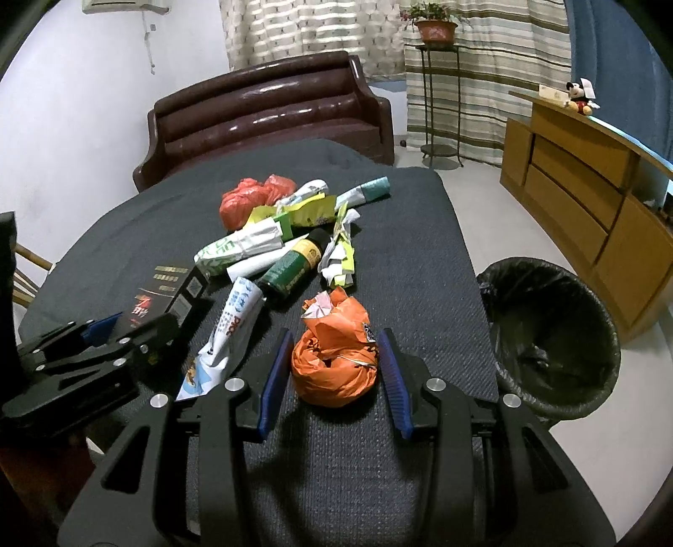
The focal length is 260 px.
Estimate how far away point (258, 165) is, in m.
0.46
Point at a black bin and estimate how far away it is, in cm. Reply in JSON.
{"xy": [555, 341], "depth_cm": 29.3}
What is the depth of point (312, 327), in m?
0.11
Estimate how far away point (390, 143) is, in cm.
162.6
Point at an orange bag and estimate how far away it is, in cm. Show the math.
Pixel: (340, 338)
Opposite edges: (294, 347), (376, 347)
Apparent span = 376 - 294 = 82 px
Actual span ~ 3.4 cm
Depth = focal length * actual span / apparent span = 260 * 3.4 / 82 = 10.8 cm
